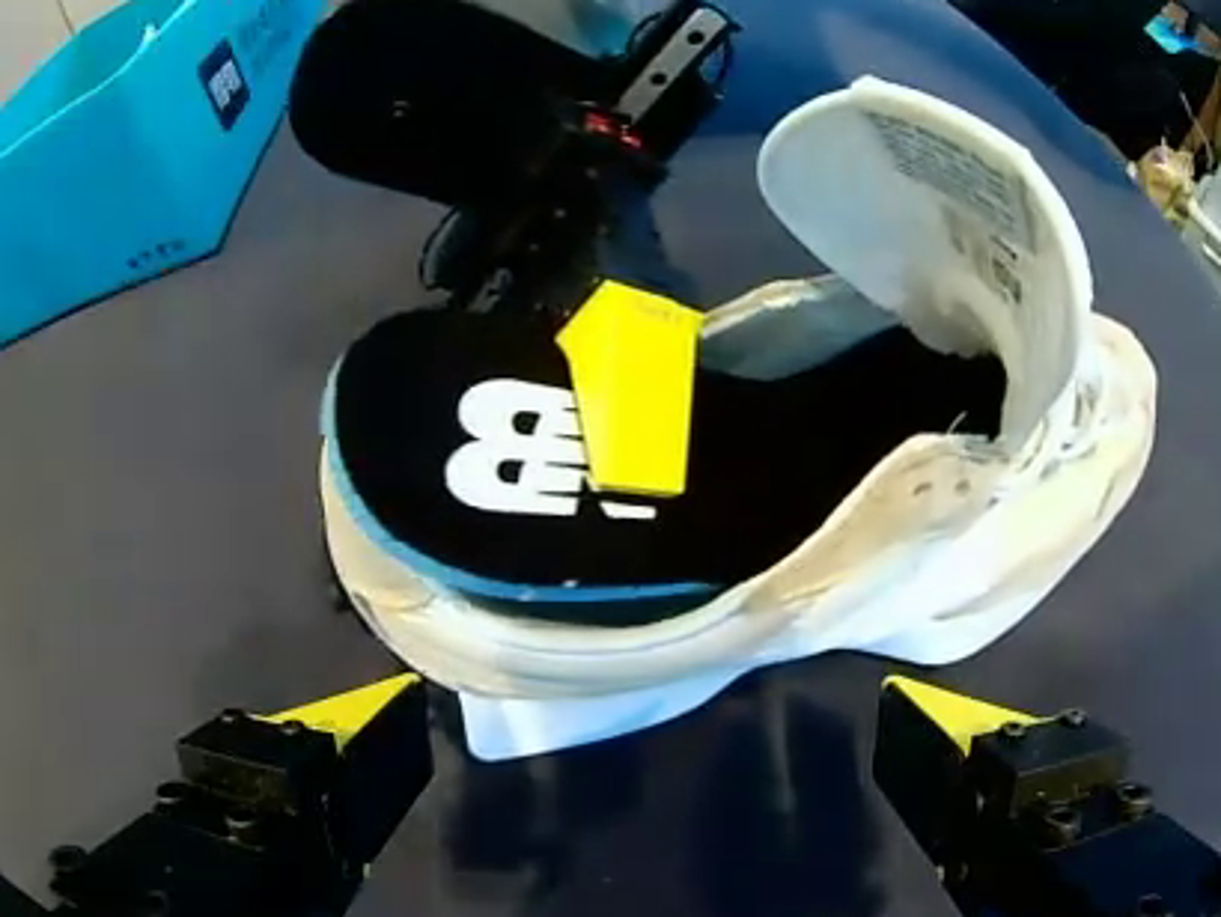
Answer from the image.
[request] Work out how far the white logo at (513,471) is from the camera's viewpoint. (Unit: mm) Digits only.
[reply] 109
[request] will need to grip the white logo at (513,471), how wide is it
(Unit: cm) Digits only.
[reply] 2.1
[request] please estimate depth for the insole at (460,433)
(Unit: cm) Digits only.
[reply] 10.7
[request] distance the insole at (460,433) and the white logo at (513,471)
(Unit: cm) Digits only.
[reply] 1.2
